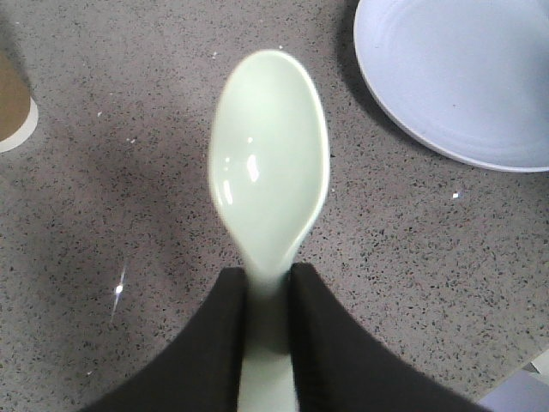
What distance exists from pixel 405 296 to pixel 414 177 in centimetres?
8.9

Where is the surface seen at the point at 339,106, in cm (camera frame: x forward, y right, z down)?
(34.2, 6.2, -6.8)

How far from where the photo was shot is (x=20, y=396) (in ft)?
0.87

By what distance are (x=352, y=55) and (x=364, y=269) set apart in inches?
7.23

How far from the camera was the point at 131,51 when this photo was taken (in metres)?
0.37

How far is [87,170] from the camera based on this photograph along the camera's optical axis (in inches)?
12.74

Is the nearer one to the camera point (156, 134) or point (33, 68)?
point (156, 134)

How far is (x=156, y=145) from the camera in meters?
0.33

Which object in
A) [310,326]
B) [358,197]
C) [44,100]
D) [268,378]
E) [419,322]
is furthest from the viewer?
[44,100]

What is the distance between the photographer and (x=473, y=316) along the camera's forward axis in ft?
0.93

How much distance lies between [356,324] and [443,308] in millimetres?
228

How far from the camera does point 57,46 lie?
0.37m

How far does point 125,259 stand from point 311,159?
0.704ft

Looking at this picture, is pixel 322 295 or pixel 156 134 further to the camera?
pixel 156 134

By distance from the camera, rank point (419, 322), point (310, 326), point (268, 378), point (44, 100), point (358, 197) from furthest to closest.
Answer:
1. point (44, 100)
2. point (358, 197)
3. point (419, 322)
4. point (268, 378)
5. point (310, 326)

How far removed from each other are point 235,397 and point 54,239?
260 millimetres

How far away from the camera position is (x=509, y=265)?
0.963 ft

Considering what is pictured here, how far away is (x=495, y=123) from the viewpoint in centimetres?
32.6

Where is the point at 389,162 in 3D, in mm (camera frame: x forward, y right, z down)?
(323, 97, -21)

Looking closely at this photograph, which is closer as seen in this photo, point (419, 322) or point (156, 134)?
point (419, 322)

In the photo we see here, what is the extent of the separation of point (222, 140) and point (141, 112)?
0.24 m

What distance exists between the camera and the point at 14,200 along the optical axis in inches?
12.41

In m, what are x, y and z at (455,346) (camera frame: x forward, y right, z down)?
(0.275, 0.125, 0.101)
